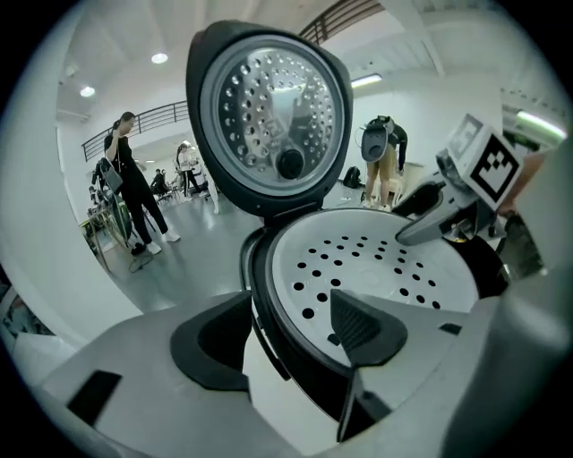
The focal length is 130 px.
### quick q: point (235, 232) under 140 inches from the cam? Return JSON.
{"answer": true}

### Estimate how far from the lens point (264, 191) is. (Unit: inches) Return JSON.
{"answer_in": 7.1}

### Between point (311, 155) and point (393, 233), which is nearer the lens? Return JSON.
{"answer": "point (393, 233)"}

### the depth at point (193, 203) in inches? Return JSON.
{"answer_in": 111.0}

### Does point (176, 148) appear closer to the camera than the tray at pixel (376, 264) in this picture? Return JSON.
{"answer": false}

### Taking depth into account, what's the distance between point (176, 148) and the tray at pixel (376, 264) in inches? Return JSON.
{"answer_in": 232.8}

